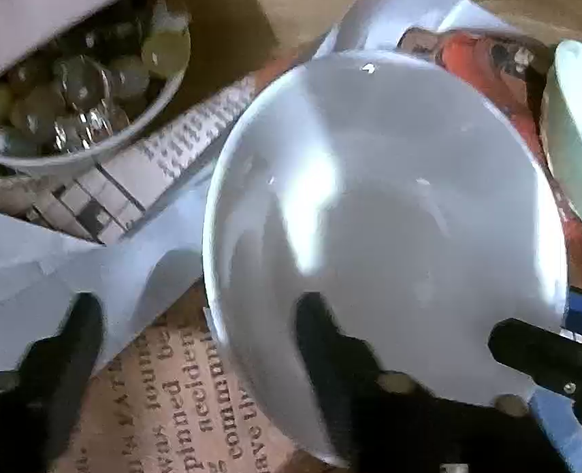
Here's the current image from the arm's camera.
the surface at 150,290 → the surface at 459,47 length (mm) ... 257
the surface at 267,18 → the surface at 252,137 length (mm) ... 122
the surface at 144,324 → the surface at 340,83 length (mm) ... 114
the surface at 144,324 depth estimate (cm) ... 14.3
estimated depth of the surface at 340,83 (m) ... 0.147
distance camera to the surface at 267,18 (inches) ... 8.3
